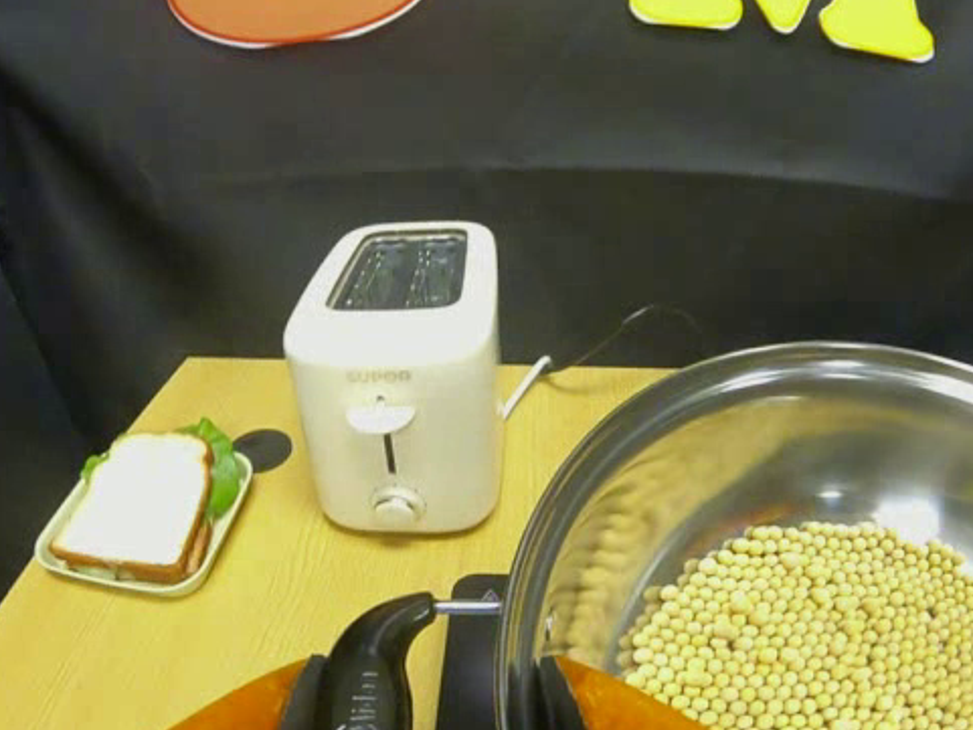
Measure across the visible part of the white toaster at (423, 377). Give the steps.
Physical size ≈ 11.4 cm
Endpoints: (293, 381), (497, 375)
Size in pixels = √((497 − 293)² + (381 − 375)²) = 204 px
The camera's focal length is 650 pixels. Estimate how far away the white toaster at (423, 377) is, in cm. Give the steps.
Distance = focal length × physical size ÷ size in pixels = 650 × 11.4 ÷ 204 = 36.3 cm
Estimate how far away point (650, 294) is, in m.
0.637
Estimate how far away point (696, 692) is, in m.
0.167
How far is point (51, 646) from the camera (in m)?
0.319
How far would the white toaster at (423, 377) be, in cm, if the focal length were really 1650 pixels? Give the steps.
Distance = focal length × physical size ÷ size in pixels = 1650 × 11.4 ÷ 204 = 92.2 cm
